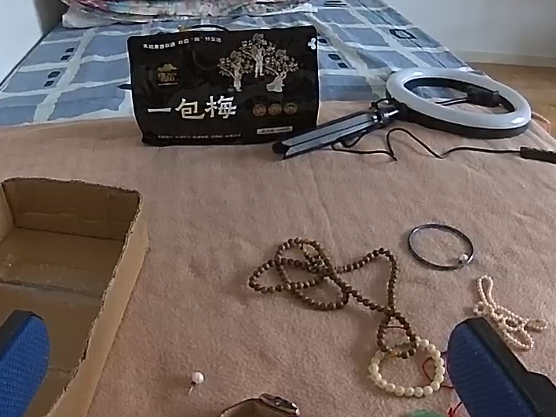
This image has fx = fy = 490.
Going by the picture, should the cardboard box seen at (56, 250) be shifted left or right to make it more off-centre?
Left.
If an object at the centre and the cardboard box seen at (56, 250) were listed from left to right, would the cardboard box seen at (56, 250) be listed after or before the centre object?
Before.
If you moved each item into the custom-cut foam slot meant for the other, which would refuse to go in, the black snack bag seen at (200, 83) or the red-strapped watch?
The black snack bag.
